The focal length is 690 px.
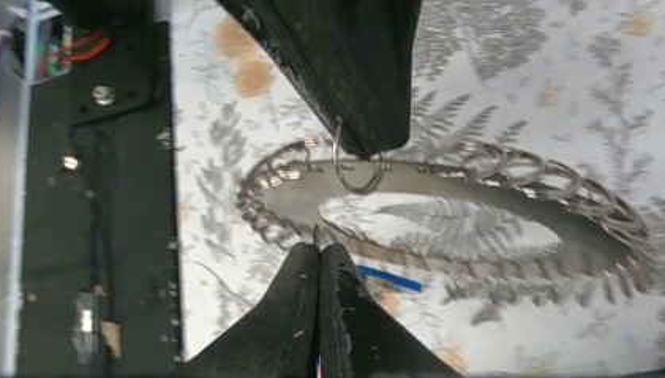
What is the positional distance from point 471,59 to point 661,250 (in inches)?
6.06

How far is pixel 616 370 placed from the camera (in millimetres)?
338

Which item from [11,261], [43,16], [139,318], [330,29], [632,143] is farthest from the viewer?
[43,16]

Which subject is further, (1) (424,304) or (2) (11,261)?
(2) (11,261)

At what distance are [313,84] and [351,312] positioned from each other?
0.083 m

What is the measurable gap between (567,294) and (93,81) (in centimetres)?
35.7

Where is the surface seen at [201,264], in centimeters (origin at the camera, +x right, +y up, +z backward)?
(-8.3, -4.8, -43.0)

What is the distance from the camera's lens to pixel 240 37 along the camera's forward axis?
480mm

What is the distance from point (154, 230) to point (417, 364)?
0.387 meters

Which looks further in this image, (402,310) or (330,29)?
(402,310)

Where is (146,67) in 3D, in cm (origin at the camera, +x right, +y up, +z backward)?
(-13.4, 8.8, -48.8)

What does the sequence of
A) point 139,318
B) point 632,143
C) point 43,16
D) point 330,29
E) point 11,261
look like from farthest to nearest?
1. point 43,16
2. point 11,261
3. point 139,318
4. point 632,143
5. point 330,29

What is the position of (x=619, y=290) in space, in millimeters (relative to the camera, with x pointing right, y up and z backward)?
(146, -51, -349)

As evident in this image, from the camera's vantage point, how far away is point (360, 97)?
0.170 m

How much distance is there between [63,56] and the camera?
52.7 centimetres

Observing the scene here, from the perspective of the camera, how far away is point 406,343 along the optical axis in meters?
0.090

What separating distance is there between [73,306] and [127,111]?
0.456ft

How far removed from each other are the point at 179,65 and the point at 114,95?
0.168 feet

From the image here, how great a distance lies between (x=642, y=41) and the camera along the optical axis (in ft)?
1.271

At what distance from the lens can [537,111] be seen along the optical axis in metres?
0.394

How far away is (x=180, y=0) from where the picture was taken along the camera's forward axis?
1.671 feet

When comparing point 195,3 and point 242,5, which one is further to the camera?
point 195,3

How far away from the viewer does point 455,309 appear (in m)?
0.372
